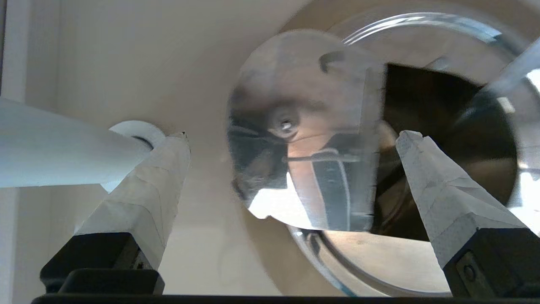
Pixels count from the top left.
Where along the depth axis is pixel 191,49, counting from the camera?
I'd say 9.1 in.
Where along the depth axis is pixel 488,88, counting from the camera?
I'd say 8.9 in.
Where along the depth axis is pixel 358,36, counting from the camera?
I'd say 8.8 in.
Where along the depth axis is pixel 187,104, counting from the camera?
I'd say 8.9 in.
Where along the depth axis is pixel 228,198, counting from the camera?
I'd say 8.7 in.
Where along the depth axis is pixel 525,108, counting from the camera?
I'd say 8.9 in.
